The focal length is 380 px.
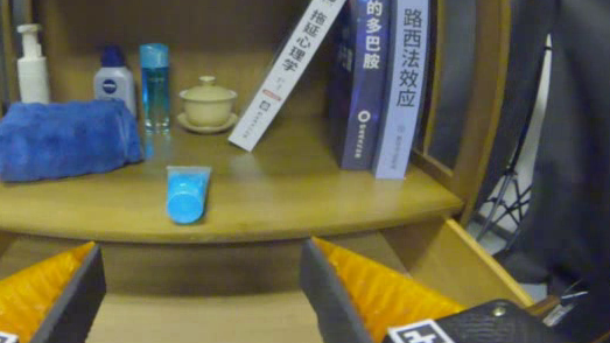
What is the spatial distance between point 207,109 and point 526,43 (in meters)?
0.826

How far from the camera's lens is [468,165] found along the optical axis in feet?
1.215

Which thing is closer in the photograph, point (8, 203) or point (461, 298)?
point (8, 203)

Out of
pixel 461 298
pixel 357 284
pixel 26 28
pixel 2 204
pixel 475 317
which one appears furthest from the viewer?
pixel 26 28

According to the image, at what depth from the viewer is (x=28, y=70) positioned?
413 millimetres

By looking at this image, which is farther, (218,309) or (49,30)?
(49,30)

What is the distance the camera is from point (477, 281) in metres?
0.323

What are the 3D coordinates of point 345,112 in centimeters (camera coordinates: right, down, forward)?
(4.9, -7.7, 44.5)

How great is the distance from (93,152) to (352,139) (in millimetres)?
286

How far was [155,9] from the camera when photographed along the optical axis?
0.506 m

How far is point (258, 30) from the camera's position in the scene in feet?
1.869

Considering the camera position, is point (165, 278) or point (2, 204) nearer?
point (2, 204)

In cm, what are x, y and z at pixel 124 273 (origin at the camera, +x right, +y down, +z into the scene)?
(-19.0, 13.9, 37.9)

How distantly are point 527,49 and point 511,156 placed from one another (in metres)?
0.361

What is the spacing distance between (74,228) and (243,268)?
20.3 cm

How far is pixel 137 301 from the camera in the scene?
0.346 m

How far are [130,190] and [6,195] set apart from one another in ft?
0.439

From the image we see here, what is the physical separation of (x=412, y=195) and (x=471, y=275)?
11.9 centimetres

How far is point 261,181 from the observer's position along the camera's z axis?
1.349 feet

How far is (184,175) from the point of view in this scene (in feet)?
1.168

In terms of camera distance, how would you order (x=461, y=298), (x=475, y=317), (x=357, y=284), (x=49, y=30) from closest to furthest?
(x=475, y=317), (x=357, y=284), (x=461, y=298), (x=49, y=30)

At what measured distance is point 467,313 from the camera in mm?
96

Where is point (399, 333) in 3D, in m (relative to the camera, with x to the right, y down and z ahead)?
(0.027, 0.049, 0.090)
